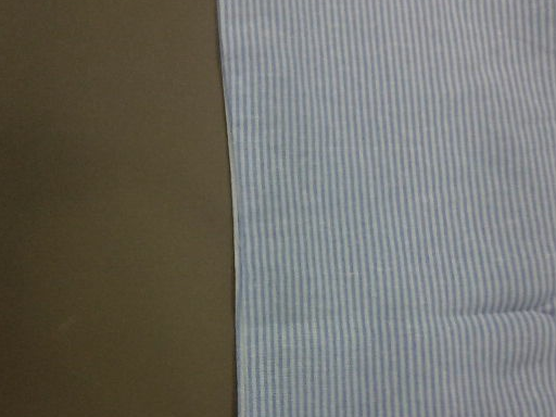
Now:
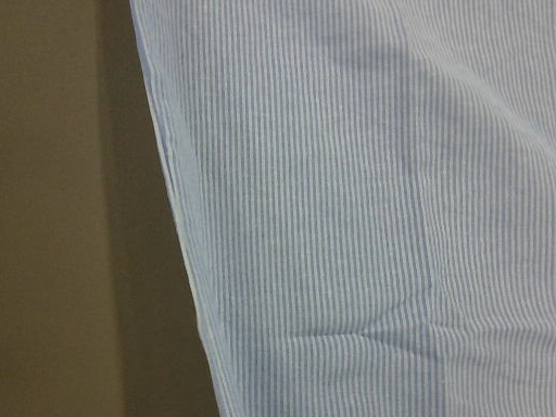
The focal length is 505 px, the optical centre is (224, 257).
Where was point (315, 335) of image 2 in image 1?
[484, 312]
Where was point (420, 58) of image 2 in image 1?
out of view
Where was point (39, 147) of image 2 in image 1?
[141, 96]
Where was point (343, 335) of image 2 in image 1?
[520, 311]
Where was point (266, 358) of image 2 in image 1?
[426, 342]
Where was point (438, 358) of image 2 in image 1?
out of view
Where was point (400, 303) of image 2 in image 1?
out of view
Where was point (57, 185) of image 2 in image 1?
[163, 139]
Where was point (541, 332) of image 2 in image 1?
out of view
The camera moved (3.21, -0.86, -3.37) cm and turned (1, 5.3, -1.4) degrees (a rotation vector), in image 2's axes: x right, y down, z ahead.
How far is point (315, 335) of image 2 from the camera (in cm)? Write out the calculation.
In image 1: (484, 312)
Lens distortion: small
Corrected for the turn = (484, 312) rotated by (-1, -5.3, 1.4) degrees = (426, 324)
Disparity in x = 426 - 315 = 111 px
Pixels from centre = 426 - 224 = 202 px
Depth = (focal length * move right - pixels from centre * move ahead) / disparity = (505 * 3.21 - 202 * (-3.37)) / 111 = (1621.05 - (-680.74)) / 111 = 2301.79 / 111 = 20.7 cm
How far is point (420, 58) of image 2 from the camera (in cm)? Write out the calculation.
In image 1: out of view, so can't triangulate
Estimated depth: about 22.8 cm
